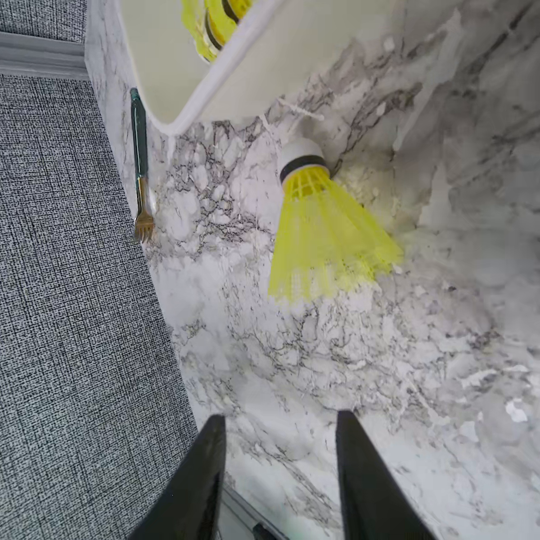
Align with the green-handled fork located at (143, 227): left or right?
Going by the photo, left.
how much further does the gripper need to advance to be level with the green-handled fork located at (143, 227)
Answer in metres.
0.354 m more.
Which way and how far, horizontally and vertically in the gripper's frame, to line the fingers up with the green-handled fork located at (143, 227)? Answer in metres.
Move the gripper 0.201 m to the left and 0.068 m down.
